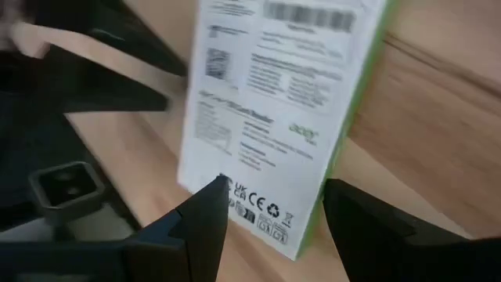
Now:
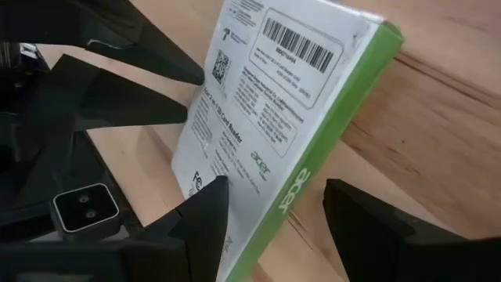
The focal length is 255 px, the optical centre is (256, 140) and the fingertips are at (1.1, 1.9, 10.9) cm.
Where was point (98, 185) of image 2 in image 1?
[80, 163]
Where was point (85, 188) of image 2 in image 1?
[67, 166]
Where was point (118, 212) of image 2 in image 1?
[101, 190]
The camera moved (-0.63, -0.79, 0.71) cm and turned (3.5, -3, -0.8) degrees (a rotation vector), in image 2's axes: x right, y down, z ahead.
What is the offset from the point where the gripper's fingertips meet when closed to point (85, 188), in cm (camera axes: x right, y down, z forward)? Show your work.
In image 1: (67, 166)
Lens distortion: small
With the camera's turn undone = (67, 166) rotated by (-3.5, 3, 0.8) degrees = (85, 178)
Parallax in y = 178 - 188 = -10 px
Pixels from centre = 178 - 140 = 38 px
Depth = (focal length × move down - pixels from centre × move ahead) / parallax = (255 × (-0.79) - 38 × 0.71) / (-10) = (-201.45 - 26.98) / (-10) = -228.43 / (-10) = 22.8 cm
Right of the camera = (x - centre x) × depth / focal length = (85 - 256) × 22.8 / 255 = -15.3 cm
Down from the camera = (y - centre y) × depth / focal length = (188 - 140) × 22.8 / 255 = 4.3 cm
Offset = (right, down, depth) - fingertips = (-15.3, 4.3, 22.8) - (1.1, 1.9, 10.9) = (-16.4, 2.4, 11.9) cm
Between the fingers? no
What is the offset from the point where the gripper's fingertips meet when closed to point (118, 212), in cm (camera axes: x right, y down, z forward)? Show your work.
In image 1: (101, 190)
Lens distortion: small
With the camera's turn undone = (101, 190) rotated by (-3.5, 3, 0.8) degrees = (116, 203)
Parallax in y = 203 - 212 = -9 px, too small to triangulate
Depth ≈ 22.7 cm
Right of the camera = (x - centre x) × depth / focal length = (118 - 256) × 22.7 / 255 = -12.3 cm
Down from the camera = (y - centre y) × depth / focal length = (212 - 140) × 22.7 / 255 = 6.4 cm
Offset = (right, down, depth) - fingertips = (-12.3, 6.4, 22.7) - (1.1, 1.9, 10.9) = (-13.4, 4.5, 11.8) cm
Between the fingers? no
